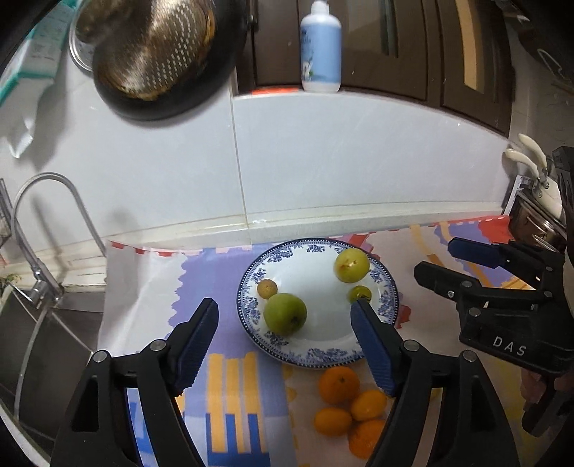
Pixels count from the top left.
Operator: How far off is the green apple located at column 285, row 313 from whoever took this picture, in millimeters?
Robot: Approximately 226 mm.
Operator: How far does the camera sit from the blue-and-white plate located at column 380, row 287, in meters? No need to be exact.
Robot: Approximately 0.28 m.
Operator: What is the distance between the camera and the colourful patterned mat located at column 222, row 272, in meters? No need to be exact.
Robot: Approximately 0.33 m.
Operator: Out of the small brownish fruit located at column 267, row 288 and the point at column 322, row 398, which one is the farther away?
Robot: The small brownish fruit located at column 267, row 288.
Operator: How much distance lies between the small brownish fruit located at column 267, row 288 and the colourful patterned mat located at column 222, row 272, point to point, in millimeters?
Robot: Approximately 90 mm.
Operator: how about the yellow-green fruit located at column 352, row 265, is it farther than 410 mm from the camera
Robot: No.
